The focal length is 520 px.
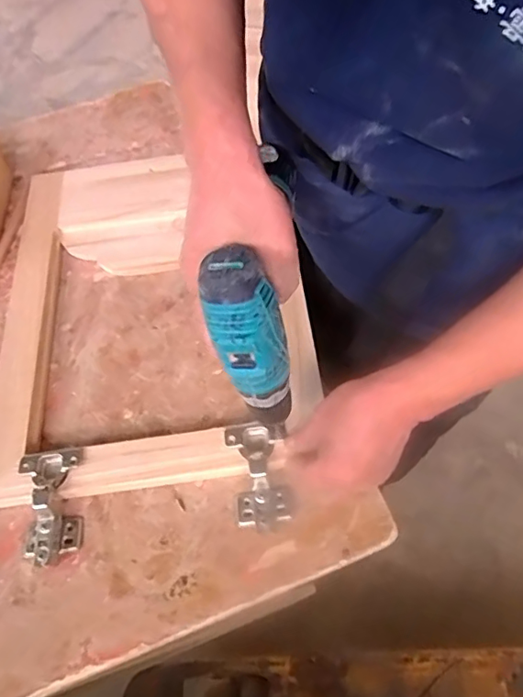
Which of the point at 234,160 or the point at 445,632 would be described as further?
the point at 445,632

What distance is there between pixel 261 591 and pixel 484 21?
44.0 centimetres

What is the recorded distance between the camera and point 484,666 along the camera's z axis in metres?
0.961

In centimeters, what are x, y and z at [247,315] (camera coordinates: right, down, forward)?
(-0.9, -2.1, 33.2)

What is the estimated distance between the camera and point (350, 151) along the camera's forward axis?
0.348 m

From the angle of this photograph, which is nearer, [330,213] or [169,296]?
[330,213]

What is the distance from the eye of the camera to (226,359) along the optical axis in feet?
1.224

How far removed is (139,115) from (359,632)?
3.685 feet

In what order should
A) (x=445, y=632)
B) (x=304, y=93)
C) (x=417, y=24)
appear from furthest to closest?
(x=445, y=632) > (x=304, y=93) > (x=417, y=24)

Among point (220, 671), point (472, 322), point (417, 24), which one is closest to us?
point (417, 24)

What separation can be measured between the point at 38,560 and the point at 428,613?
3.177 feet

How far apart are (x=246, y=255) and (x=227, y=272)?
1.8 centimetres

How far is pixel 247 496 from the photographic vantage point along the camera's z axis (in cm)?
50.1

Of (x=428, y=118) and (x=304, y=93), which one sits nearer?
(x=428, y=118)

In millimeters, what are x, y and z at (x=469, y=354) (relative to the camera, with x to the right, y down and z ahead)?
(162, 5, 405)

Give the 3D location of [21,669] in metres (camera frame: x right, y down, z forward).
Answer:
(-0.207, 0.277, 0.448)

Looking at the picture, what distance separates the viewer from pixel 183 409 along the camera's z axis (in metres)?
0.572

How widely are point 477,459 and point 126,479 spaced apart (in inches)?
40.90

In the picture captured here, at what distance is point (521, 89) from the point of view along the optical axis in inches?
9.81

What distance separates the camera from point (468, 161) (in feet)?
1.020

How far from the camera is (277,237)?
35.0 centimetres

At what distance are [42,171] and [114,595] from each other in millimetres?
610

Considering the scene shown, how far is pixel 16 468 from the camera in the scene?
0.514 m
